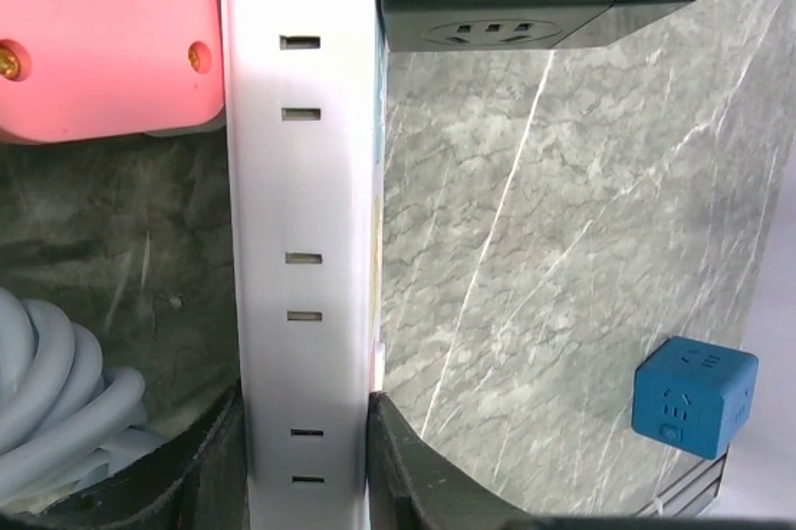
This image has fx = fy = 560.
Input: Sweeping your gaze up the frame from its lower edge, which would you notice first, the long white power strip or the blue cube near (696, 387)?
A. the blue cube B. the long white power strip
Output: A
Input: Rebuilding this photo as paper cutout layers, should the long white power strip be placed in front of the blue cube near (696, 387)?
A. yes B. no
Output: A
Input: Dragging both straight at the camera, does the long white power strip reach it after the blue cube near (696, 387)?
A. no B. yes
Output: A
Input: If a detector's box slid from the long white power strip onto the blue cube near (696, 387) by mistake, did it slide left or right?
A. right B. left
Output: A
Input: If the two vertical halves of the frame changed places, would the blue cube near (696, 387) be found to the left of the centre line?
A. yes B. no
Output: A
Input: Moving your eyes downward from the top of the picture, which do you hit first: the long white power strip or the blue cube near (696, 387)?
A. the long white power strip B. the blue cube
Output: A
